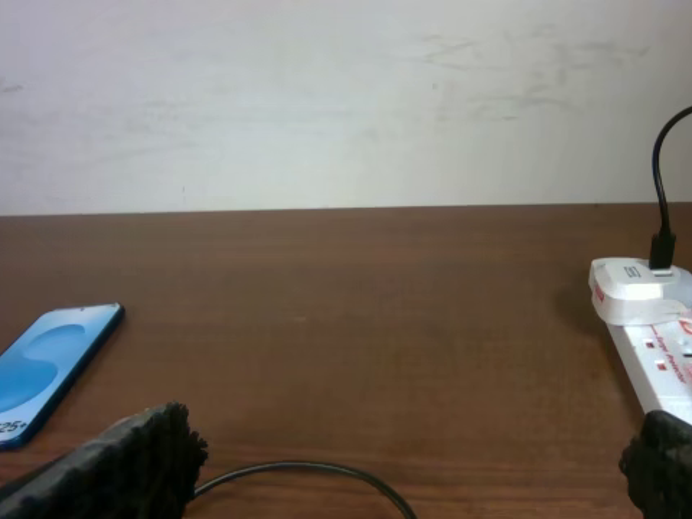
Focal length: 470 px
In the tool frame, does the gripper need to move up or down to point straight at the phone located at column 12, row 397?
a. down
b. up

a

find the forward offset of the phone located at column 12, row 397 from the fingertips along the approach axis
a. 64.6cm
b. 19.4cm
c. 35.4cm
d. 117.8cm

b

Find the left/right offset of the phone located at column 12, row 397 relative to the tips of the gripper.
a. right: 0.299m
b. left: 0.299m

b

